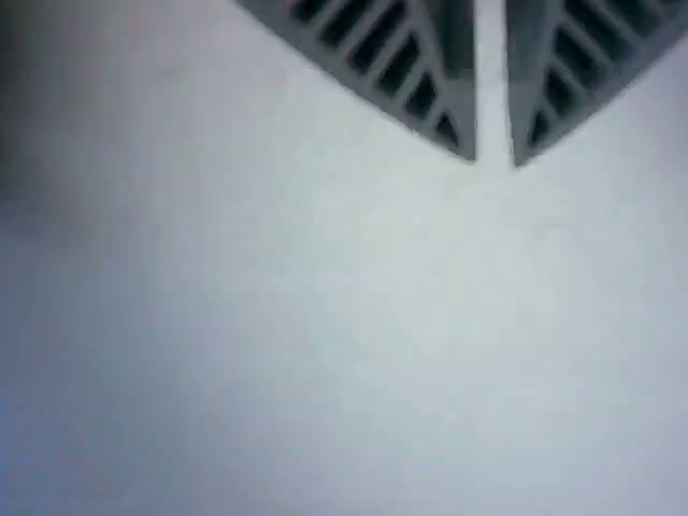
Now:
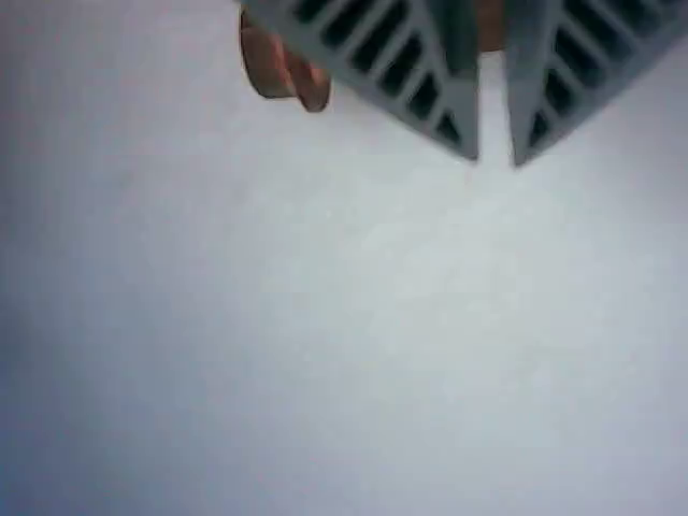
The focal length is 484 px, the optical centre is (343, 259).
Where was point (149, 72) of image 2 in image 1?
[159, 142]
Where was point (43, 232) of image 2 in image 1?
[56, 289]
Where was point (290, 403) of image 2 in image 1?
[285, 450]
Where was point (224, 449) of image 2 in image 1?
[221, 496]
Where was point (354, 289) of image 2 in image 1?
[345, 340]
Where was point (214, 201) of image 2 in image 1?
[216, 259]
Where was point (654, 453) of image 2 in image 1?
[629, 495]
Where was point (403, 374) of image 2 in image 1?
[392, 421]
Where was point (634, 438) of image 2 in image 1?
[610, 480]
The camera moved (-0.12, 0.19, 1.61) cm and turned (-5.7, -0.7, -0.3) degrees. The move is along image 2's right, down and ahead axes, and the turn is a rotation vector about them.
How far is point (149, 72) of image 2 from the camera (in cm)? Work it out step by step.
Match in image 1: (159, 142)
Lens distortion: small
With the camera's turn undone = (159, 142) rotated by (5.7, 0.7, 0.3) degrees = (161, 89)
Parallax in y = 89 - 72 = 17 px
Pixels from centre = 89 - 259 = -170 px
Depth = (focal length × move down - pixels from centre × move ahead) / parallax = (484 × 0.19 - (-170) × 1.61) / 17 = (91.96 - (-273.7)) / 17 = 365.66 / 17 = 21.5 cm
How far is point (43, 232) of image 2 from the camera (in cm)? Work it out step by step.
Match in image 1: (56, 289)
Lens distortion: small
With the camera's turn undone = (56, 289) rotated by (5.7, 0.7, 0.3) degrees = (64, 239)
Parallax in x = 64 - 43 = 21 px
Pixels from centre = 64 - 343 = -279 px
Depth = (focal length × move right - pixels from centre × move ahead) / parallax = (484 × (-0.12) - (-279) × 1.61) / 21 = (-58.08 - (-449.19)) / 21 = 391.11 / 21 = 18.6 cm
